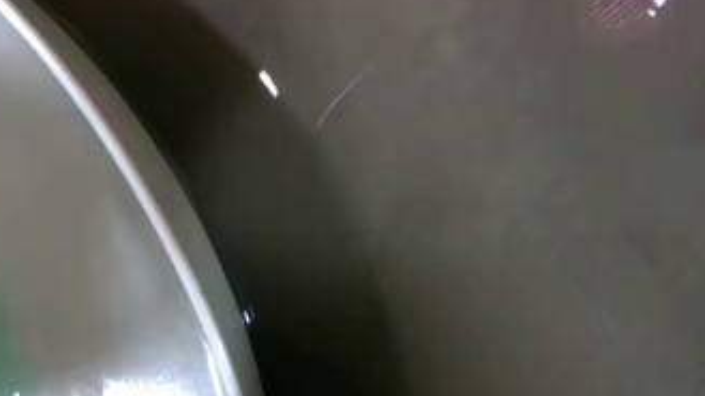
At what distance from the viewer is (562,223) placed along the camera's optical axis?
0.083 m

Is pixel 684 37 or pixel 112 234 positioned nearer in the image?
pixel 684 37

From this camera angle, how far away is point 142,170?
91 millimetres

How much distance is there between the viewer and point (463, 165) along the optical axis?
0.085 metres

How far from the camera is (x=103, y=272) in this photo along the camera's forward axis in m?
0.098

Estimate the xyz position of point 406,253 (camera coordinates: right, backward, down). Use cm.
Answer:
(0.7, -9.0, 0.7)

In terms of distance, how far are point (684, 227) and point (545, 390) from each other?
0.083 feet

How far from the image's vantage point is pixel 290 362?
0.098 m

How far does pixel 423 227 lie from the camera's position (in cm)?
8.8

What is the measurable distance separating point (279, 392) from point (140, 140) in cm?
4.1

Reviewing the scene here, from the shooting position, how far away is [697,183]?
0.258 feet

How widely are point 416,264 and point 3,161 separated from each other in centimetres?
6.2

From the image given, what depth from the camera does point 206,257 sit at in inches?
3.70

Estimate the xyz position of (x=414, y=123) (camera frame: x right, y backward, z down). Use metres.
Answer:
(0.007, -0.086, -0.009)

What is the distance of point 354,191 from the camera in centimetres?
9.0

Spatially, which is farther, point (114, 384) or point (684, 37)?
point (114, 384)

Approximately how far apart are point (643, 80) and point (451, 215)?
0.084 ft

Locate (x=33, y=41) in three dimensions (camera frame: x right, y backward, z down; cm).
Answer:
(-4.4, -9.1, -2.2)
